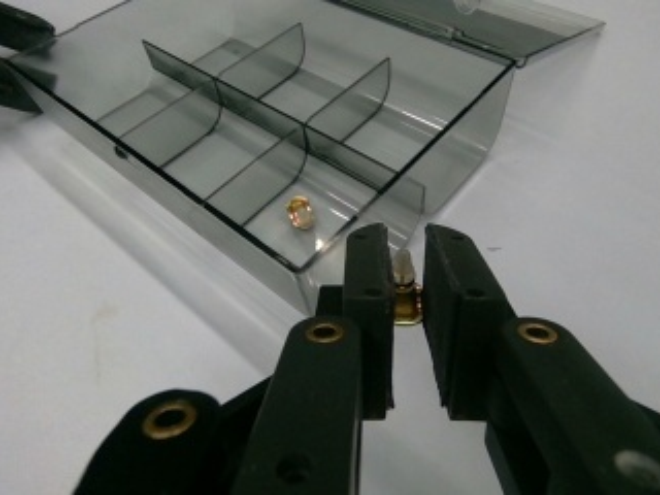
I want the one farther from the camera, pixel (128, 161) or pixel (316, 182).
pixel (316, 182)
I want the one farther from the camera, the box at (469, 133) or pixel (7, 155).
pixel (7, 155)
I want the one farther from the camera, pixel (434, 87) or pixel (423, 203).
pixel (434, 87)
I want the one farther from the camera, pixel (110, 232) or pixel (592, 326).
pixel (110, 232)
what's the real distance the box at (469, 133) to pixel (423, 203)
I need it in centimetres.
about 3.1 cm
I'd like to know the distance between pixel (434, 87) and pixel (110, 232). I need it in centimetres.
about 15.8 cm
Give the 3D distance separating pixel (7, 155) and pixel (316, 182). I need it in centimetres.
about 16.3 cm
